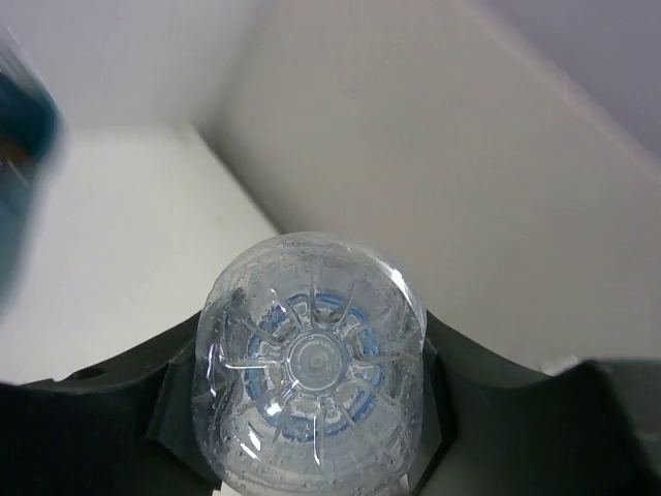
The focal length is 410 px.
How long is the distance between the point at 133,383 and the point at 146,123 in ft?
2.815

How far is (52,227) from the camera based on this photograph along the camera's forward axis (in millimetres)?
590

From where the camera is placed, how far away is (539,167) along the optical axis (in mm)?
593

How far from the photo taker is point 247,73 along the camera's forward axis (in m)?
0.851

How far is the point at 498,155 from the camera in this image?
620 millimetres

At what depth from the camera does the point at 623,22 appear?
1.852 feet

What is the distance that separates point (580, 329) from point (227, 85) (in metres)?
0.819

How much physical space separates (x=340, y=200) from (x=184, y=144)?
35.6 cm

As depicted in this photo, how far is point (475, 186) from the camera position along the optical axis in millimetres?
652

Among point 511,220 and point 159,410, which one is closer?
point 159,410

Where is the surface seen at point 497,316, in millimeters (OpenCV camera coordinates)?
(287, 111, 704)

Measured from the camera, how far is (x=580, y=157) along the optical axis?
22.10 inches

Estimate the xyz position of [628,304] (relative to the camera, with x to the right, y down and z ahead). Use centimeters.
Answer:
(43.4, 7.5, 58.6)

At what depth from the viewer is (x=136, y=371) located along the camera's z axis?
0.250 feet

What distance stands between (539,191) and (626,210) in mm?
113

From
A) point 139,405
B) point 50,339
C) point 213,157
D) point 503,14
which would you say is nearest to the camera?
point 139,405

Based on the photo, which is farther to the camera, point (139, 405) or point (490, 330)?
point (490, 330)

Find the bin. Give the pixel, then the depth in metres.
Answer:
(21, 134), 0.421 metres
